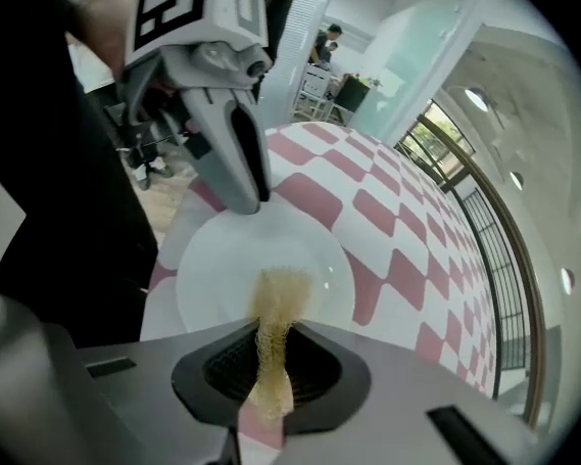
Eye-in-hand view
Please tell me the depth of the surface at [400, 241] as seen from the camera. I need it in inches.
Maybe 8.6 inches.
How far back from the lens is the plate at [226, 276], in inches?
It's 4.5 inches away.
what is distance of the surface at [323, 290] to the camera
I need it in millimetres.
Its depth is about 132 millimetres.
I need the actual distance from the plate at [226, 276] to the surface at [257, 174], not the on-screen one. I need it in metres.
~0.100 metres
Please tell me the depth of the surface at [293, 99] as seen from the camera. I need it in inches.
Maybe 44.1 inches.
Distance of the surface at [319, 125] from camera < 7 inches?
no
